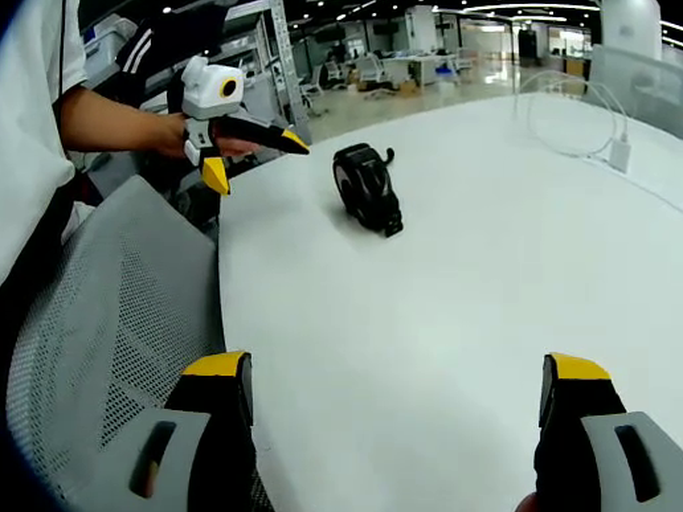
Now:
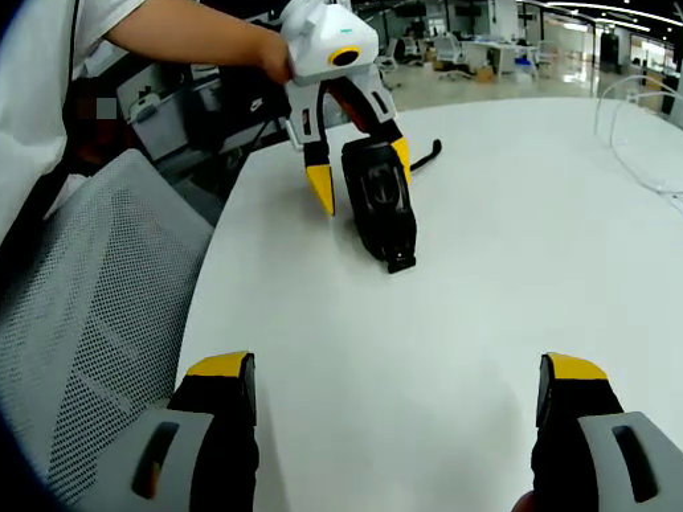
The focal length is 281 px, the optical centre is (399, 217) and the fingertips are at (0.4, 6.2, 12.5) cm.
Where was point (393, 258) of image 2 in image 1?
[388, 225]
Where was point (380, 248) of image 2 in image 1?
[376, 220]
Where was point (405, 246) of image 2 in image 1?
[393, 216]
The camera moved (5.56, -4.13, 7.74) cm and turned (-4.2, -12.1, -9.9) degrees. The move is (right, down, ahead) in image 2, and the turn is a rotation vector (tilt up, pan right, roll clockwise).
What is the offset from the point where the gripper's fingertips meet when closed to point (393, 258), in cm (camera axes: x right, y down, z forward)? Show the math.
Same point in image 1: (388, 225)
Lens distortion: small
With the camera's turn undone = (388, 225) rotated by (4.2, 12.1, 9.9) degrees = (448, 208)
Disparity in x = 448 − 393 = 55 px
Pixels from centre = 448 − 399 = 49 px
Depth = (focal length × move right − pixels from centre × move ahead) / disparity = (281 × 5.56 − 49 × 7.74) / 55 = (1562.36 − 379.26) / 55 = 1183.1 / 55 = 21.5 cm
Right of the camera = (x − centre x) × depth / focal length = (393 − 399) × 21.5 / 281 = -0.5 cm
Down from the camera = (y − centre y) × depth / focal length = (258 − 217) × 21.5 / 281 = 3.1 cm
From the fingertips = (right, down, depth) − fingertips = (-0.5, 3.1, 21.5) − (0.4, 6.2, 12.5) = (-0.9, -3.1, 9.0) cm
If I closed now, would that point be between the fingertips? no
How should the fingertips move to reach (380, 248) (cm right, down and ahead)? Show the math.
Same point in image 1: (376, 220)
Lens distortion: small
With the camera's turn undone = (376, 220) rotated by (4.2, 12.1, 9.9) degrees = (437, 200)
Disparity in x = 437 − 380 = 57 px
Pixels from centre = 437 − 399 = 38 px
Depth = (focal length × move right − pixels from centre × move ahead) / disparity = (281 × 5.56 − 38 × 7.74) / 57 = (1562.36 − 294.12) / 57 = 1268.24 / 57 = 22.2 cm
Right of the camera = (x − centre x) × depth / focal length = (380 − 399) × 22.2 / 281 = -1.5 cm
Down from the camera = (y − centre y) × depth / focal length = (248 − 217) × 22.2 / 281 = 2.4 cm
From the fingertips = (right, down, depth) − fingertips = (-1.5, 2.4, 22.2) − (0.4, 6.2, 12.5) = (-1.9, -3.8, 9.7) cm
If I closed now, would that point be between the fingertips? no
